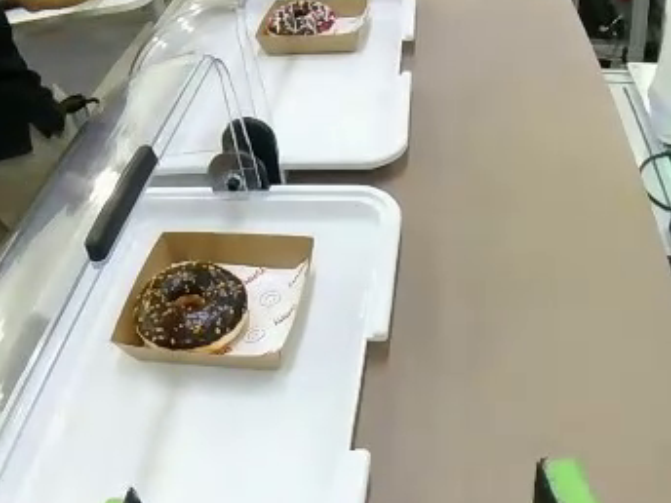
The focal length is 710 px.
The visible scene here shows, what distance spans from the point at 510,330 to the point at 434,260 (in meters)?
0.099

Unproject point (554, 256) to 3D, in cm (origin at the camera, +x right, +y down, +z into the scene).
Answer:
(19.4, 0.3, 60.4)

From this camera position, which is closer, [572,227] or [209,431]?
[209,431]

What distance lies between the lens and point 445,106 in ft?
2.604

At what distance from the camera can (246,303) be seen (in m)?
0.562

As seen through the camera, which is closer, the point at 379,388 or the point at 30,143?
the point at 379,388

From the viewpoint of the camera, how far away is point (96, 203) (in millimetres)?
399

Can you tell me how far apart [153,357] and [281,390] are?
0.108 meters

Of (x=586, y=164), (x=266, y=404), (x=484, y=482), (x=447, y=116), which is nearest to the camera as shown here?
(x=484, y=482)

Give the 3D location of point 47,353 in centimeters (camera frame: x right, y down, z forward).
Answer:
(-14.1, 5.0, 32.5)

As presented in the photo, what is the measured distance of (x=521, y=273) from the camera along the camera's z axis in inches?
23.33

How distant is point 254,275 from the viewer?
0.604 metres

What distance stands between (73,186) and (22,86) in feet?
2.561

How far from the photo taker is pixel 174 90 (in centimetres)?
50.2

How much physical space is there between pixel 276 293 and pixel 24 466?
0.814ft

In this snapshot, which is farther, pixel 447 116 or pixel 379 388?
pixel 447 116

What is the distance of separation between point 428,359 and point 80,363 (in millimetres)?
284

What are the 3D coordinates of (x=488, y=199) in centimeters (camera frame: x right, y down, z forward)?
(14.7, -5.0, 66.5)

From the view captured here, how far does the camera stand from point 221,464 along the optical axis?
471mm

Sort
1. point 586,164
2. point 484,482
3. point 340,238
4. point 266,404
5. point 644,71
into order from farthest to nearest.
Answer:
1. point 644,71
2. point 586,164
3. point 340,238
4. point 266,404
5. point 484,482

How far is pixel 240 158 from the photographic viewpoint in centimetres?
63.7

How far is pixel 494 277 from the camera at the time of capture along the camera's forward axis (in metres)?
0.591

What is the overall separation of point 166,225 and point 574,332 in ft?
1.253
